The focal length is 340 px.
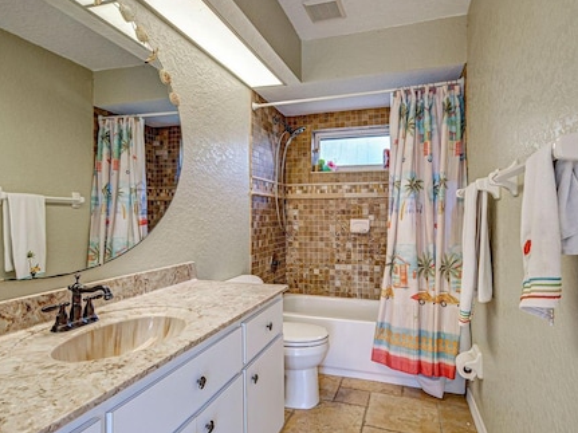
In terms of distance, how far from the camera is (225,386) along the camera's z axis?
1189mm

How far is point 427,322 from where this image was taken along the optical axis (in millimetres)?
2348

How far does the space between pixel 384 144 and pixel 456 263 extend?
4.64ft

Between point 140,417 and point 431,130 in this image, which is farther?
point 431,130

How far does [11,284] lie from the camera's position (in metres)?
1.04

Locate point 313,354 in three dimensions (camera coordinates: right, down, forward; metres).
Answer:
(0.15, 0.86, 2.08)

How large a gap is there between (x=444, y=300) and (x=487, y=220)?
2.91 feet

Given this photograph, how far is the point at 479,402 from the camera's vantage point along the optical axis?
6.38ft

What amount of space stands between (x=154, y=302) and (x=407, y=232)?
1.77 meters

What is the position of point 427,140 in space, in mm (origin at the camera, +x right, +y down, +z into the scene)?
(984, -541, 2448)

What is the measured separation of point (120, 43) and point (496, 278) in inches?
77.9

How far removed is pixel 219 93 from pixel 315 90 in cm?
95

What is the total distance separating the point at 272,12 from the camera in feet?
6.78

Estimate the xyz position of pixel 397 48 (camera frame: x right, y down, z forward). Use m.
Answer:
(0.76, -1.17, 2.43)

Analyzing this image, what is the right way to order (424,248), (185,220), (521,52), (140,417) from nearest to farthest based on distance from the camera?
(140,417), (521,52), (185,220), (424,248)

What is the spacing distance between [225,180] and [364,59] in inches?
52.7

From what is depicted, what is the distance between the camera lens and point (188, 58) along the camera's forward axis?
74.0 inches

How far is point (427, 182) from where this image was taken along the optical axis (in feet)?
7.96

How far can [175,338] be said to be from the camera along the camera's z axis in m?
1.00

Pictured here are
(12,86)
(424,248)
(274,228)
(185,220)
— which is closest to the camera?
(12,86)

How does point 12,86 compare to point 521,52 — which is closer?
point 12,86

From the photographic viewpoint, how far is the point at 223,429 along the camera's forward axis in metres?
1.17
